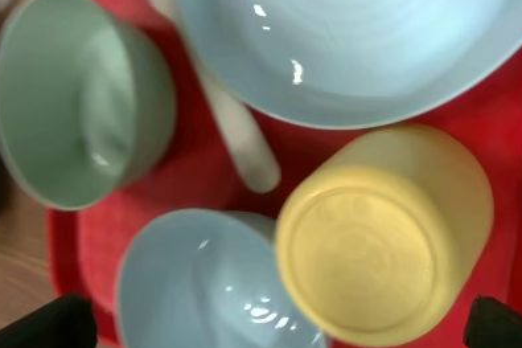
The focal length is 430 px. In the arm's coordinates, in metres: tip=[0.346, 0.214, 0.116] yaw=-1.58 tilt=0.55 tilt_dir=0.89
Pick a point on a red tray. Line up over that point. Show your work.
Red tray: at (514, 119)
Spot straight below the gripper: (331, 264)
Gap right in the image ≈ 0.051 m
Gap up in the image ≈ 0.044 m
Image right, in the arm's axes = (cos(yaw), sin(yaw)) = (cos(-1.58), sin(-1.58)) = (-0.009, -1.000)
Image up, in the arm's axes = (-sin(yaw), cos(yaw)) = (1.000, -0.009)
Move = gap right × image right + gap up × image up = 0.051 × (-0.009, -1.000) + 0.044 × (1.000, -0.009) = (0.044, -0.051) m
Target = tip + move = (0.346, 0.214) + (0.044, -0.051) = (0.390, 0.163) m
Distance to move = √(0.044² + (-0.051)²) = 0.067 m
Lined up to begin with (within 0.02 m)? 0.067 ≥ 0.02, so no
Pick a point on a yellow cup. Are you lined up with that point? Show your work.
Yellow cup: at (385, 220)
Spot straight below the gripper: (331, 264)
Gap right in the image ≈ 0.016 m
Gap up in the image ≈ 0.016 m
Image right, in the arm's axes = (cos(yaw), sin(yaw)) = (cos(-1.58), sin(-1.58)) = (-0.009, -1.000)
Image up, in the arm's axes = (-sin(yaw), cos(yaw)) = (1.000, -0.009)
Move = gap right × image right + gap up × image up = 0.016 × (-0.009, -1.000) + 0.016 × (1.000, -0.009) = (0.016, -0.016) m
Target = tip + move = (0.346, 0.214) + (0.016, -0.016) = (0.362, 0.198) m
Distance to move = √(0.016² + (-0.016)²) = 0.023 m
Lined up (within 0.02 m)? 0.023 ≥ 0.02, so no
